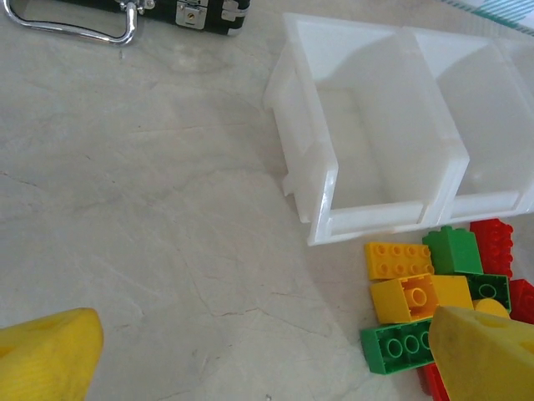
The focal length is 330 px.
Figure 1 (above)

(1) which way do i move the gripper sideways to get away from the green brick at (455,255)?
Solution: left
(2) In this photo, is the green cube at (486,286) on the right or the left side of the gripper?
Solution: right
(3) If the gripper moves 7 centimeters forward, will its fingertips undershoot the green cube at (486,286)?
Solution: yes
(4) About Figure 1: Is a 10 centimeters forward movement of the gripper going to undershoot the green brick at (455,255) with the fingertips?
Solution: yes
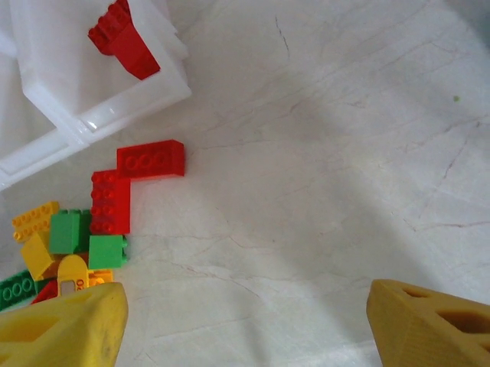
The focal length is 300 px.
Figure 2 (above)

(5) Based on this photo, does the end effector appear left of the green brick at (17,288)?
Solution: no
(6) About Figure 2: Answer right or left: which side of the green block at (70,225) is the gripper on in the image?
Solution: right
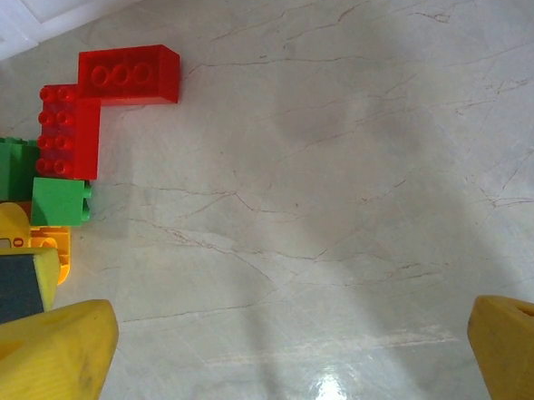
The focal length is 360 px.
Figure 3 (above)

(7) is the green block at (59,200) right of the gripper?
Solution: no
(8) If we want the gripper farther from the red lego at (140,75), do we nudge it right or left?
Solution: right
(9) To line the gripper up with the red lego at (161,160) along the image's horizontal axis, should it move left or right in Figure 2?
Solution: left
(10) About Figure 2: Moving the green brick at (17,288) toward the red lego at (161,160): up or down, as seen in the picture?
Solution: up
